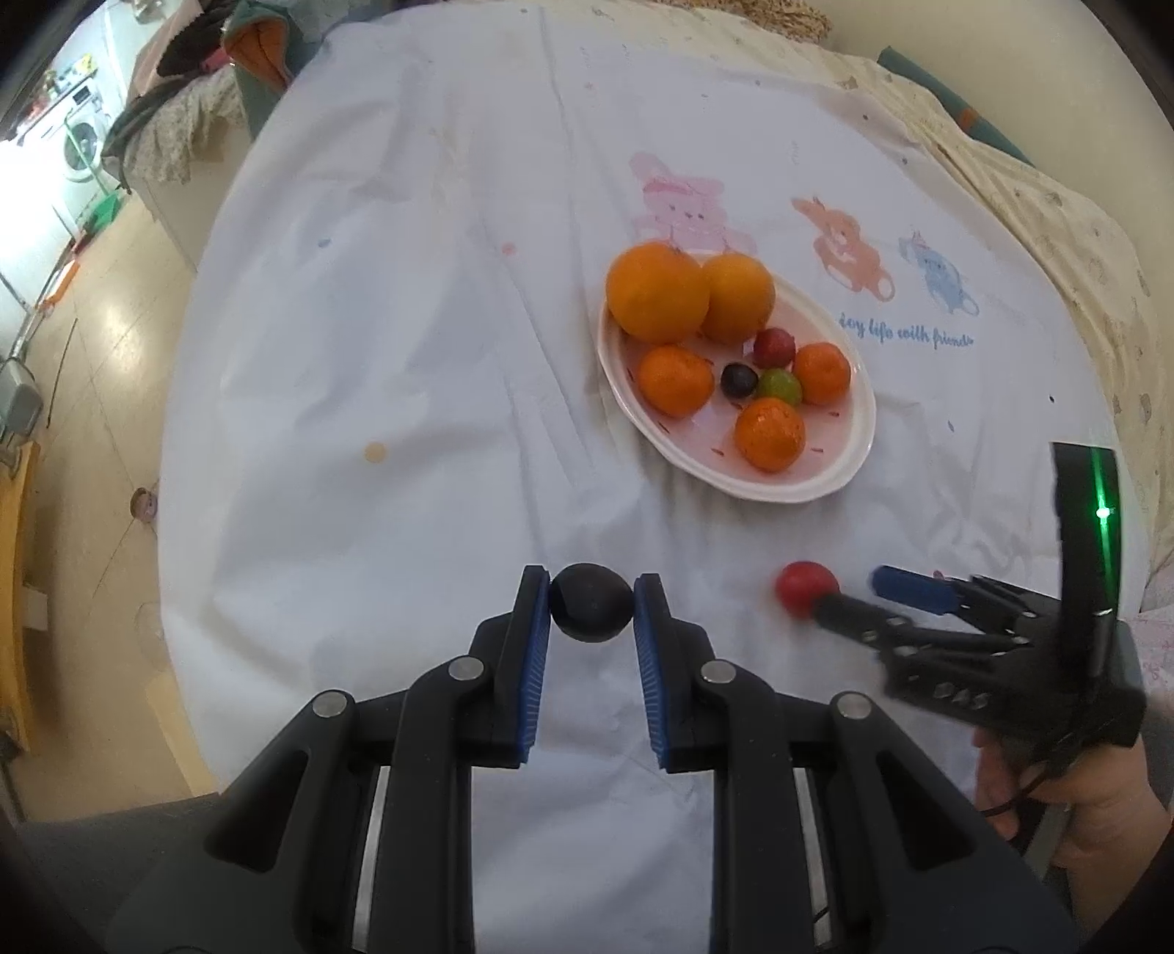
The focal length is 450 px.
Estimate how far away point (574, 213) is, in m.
0.306
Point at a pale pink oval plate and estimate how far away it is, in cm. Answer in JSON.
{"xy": [829, 483], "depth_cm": 24.1}
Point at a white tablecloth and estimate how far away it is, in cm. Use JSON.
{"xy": [410, 353], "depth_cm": 22.6}
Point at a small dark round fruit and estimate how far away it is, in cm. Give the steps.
Position in the image: (592, 603)
Endpoints: (591, 563), (591, 643)
Size in the image = 643 − 563 = 80 px
Physical size ≈ 2.1 cm
Distance from the camera = focal length × physical size ÷ size in the image = 450 × 2.1 ÷ 80 = 11.8 cm
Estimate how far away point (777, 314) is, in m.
0.311
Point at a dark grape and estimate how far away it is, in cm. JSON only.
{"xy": [738, 379], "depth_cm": 27.1}
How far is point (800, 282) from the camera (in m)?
0.327
